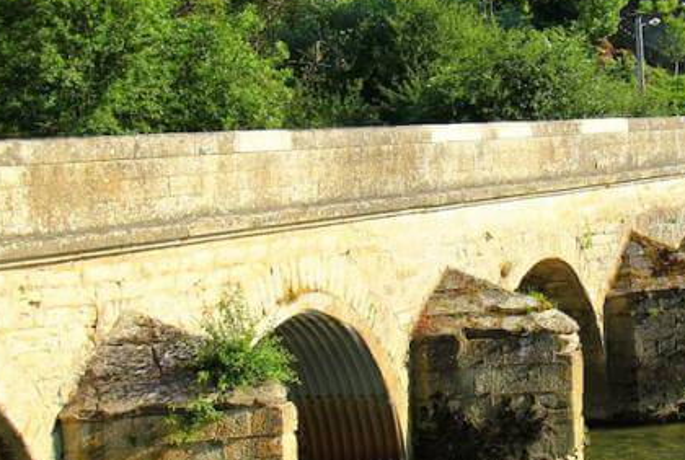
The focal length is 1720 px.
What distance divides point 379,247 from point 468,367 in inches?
54.6

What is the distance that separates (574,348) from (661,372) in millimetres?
4321

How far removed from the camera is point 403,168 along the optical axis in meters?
14.9

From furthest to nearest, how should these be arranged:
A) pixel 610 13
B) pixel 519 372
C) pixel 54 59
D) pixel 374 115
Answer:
pixel 610 13
pixel 374 115
pixel 54 59
pixel 519 372

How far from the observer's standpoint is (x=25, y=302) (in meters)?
10.5

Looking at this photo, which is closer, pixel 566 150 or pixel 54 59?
pixel 566 150

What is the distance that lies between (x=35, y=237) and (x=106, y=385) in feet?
3.46

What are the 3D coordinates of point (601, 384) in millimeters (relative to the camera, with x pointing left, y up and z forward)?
(-2874, -1715, 18965)

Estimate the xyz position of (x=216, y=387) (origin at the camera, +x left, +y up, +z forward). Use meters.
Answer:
(0.80, -1.00, 10.98)

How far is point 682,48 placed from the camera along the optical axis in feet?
191

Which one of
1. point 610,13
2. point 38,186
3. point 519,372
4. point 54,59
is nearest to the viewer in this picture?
point 38,186

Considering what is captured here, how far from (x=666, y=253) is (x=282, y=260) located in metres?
7.77

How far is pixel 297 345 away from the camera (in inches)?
568

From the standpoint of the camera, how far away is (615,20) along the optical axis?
55.0 meters

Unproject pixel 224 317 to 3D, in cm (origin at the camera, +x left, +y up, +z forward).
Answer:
(82, -61, 1209)

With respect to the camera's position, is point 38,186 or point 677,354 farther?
point 677,354

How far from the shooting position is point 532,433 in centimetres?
1500

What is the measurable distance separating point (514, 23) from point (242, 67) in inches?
643

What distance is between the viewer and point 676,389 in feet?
62.0

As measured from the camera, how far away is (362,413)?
14.6 meters

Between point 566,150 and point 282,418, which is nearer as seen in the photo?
point 282,418

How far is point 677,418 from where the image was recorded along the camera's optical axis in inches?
744

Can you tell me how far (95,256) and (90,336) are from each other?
0.51 metres
